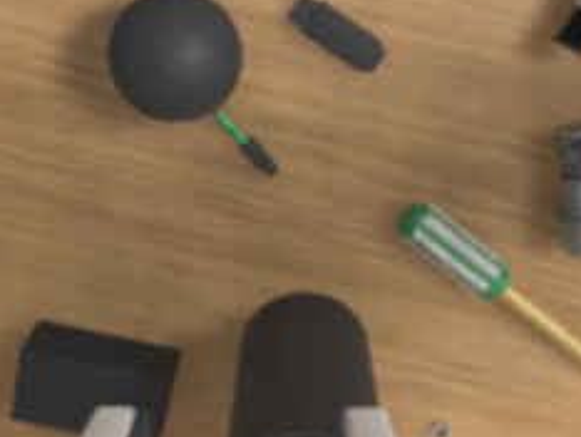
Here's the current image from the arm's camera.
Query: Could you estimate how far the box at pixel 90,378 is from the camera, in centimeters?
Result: about 38.6 centimeters
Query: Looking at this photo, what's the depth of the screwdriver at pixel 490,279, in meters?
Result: about 0.378 meters
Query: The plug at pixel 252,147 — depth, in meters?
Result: about 0.367 meters
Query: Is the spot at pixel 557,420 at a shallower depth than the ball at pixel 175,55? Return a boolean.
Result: false
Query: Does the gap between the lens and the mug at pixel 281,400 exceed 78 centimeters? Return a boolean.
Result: false
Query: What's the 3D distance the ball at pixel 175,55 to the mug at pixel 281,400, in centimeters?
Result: about 14.1 centimeters
